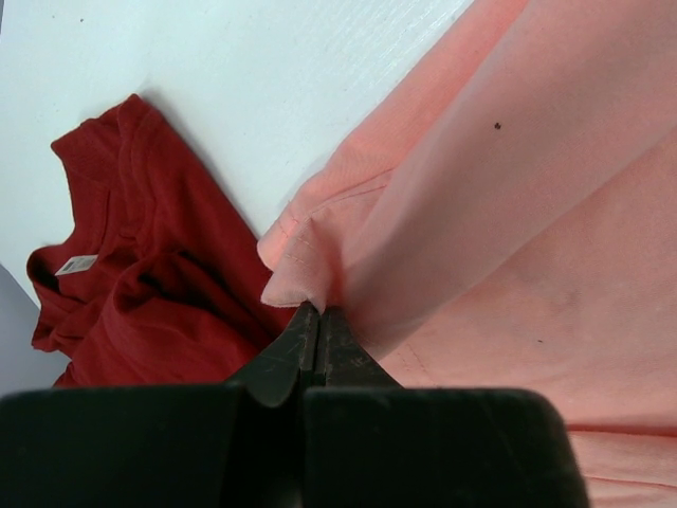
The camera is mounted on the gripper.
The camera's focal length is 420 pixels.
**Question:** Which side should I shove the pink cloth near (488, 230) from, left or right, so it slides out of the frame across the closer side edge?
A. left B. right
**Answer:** A.

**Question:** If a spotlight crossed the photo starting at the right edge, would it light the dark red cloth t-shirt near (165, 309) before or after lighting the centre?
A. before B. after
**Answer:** B.

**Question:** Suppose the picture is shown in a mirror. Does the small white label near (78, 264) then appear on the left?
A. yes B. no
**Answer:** B.

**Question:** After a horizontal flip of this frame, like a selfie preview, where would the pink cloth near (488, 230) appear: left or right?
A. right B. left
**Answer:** B.

